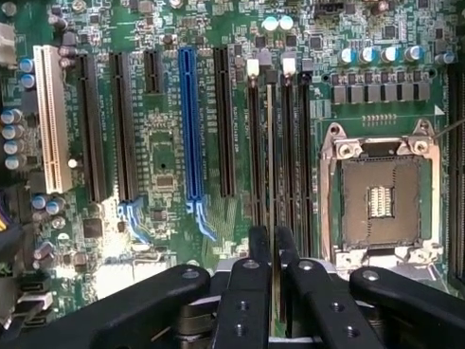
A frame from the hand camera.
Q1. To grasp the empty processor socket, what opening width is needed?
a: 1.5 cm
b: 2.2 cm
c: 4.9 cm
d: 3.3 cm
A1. c: 4.9 cm

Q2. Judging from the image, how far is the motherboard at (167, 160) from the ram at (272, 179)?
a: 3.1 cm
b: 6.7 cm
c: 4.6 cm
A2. b: 6.7 cm

